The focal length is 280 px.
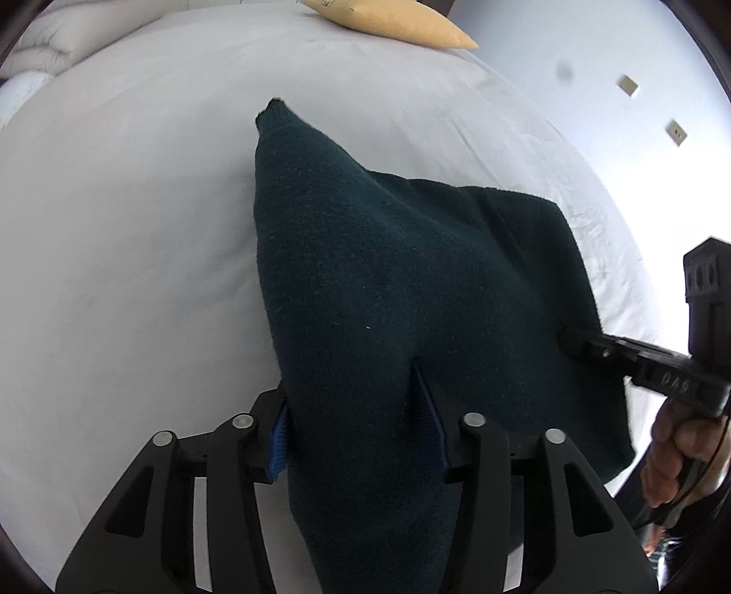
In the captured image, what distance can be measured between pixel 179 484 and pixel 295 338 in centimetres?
7.2

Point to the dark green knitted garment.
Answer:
[389,273]

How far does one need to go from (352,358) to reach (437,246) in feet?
0.306

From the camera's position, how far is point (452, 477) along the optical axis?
64mm

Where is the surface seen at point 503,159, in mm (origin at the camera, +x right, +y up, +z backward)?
(205, 201, -327)

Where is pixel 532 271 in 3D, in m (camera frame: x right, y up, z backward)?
(0.137, 0.023, -0.193)

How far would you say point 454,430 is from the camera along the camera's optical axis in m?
0.073

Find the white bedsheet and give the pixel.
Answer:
(114,251)

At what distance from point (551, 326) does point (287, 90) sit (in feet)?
1.233

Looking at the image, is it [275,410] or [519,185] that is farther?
[519,185]

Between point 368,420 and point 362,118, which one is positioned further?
point 362,118

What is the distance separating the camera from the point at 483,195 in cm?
20.8

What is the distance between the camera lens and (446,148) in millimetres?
291

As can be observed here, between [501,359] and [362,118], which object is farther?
[362,118]

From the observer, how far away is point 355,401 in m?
0.106

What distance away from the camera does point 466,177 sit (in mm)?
276

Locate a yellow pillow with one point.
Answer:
(389,20)

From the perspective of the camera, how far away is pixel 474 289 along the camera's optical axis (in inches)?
6.27

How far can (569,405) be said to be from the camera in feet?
0.501

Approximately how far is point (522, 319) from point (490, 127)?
377 millimetres
